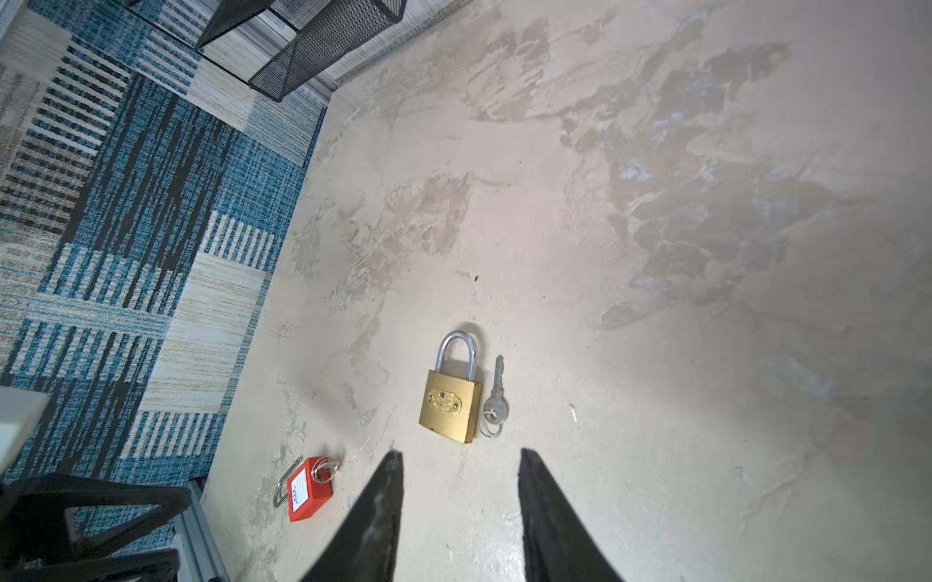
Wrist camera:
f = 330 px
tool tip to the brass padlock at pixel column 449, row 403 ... 15cm
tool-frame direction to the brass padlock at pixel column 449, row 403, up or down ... down
